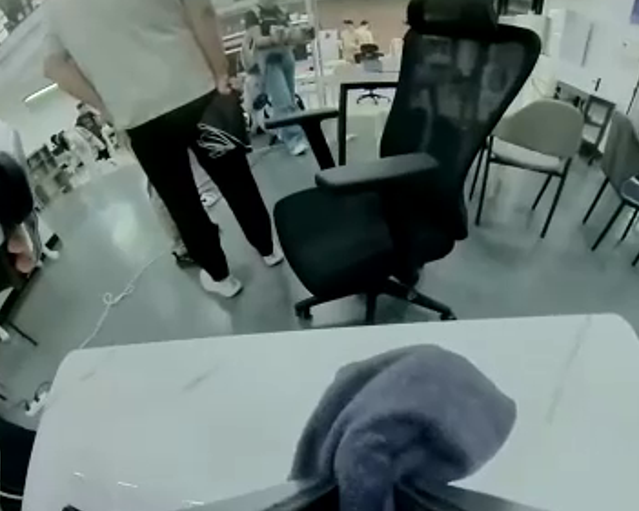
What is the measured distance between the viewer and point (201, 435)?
0.190 m

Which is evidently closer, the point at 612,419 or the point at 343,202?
the point at 612,419

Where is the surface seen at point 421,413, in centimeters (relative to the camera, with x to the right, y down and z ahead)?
(3.6, 5.6, 8.2)

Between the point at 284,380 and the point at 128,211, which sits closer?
the point at 284,380

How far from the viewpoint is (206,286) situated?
1.424 m

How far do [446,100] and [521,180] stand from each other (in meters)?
1.785

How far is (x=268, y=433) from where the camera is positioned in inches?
7.17

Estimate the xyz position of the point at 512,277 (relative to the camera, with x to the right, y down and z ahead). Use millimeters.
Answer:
(987, 58, 1226)

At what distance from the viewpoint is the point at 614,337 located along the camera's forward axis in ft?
0.580

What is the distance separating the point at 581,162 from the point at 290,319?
3406mm

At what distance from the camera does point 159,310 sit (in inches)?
57.02

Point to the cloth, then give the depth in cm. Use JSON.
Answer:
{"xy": [399, 431], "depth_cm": 8.0}

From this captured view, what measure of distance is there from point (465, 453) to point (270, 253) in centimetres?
145.5

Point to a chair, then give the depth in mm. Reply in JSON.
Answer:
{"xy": [395, 168], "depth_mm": 512}

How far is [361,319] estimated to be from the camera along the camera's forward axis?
3.776ft

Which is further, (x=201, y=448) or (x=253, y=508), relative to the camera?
(x=201, y=448)

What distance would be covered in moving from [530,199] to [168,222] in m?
2.384

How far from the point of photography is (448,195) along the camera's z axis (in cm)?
70.5

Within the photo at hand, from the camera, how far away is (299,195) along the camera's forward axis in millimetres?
1075
